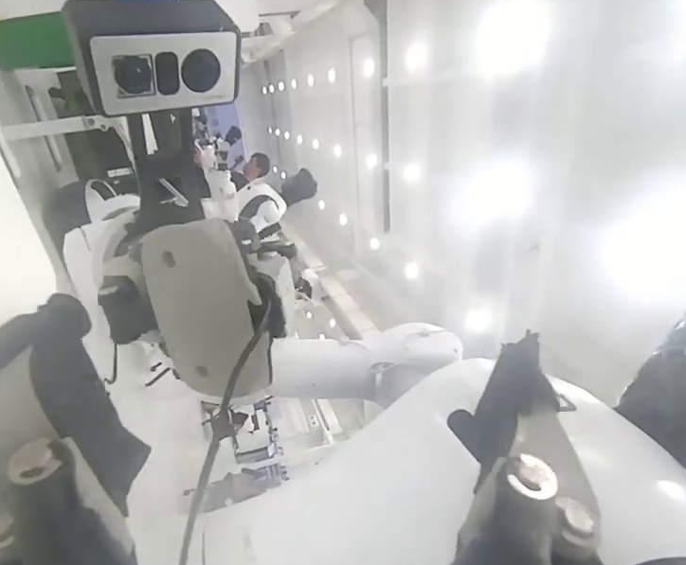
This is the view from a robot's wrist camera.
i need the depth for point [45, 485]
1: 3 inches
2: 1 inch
1: 3 inches
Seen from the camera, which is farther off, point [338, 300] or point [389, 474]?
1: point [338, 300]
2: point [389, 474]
1: point [338, 300]
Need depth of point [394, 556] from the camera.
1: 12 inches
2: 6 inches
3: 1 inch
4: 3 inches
1: 12 inches
